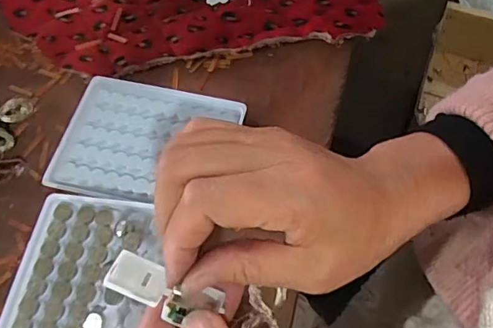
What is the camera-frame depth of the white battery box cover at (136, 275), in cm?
23.0
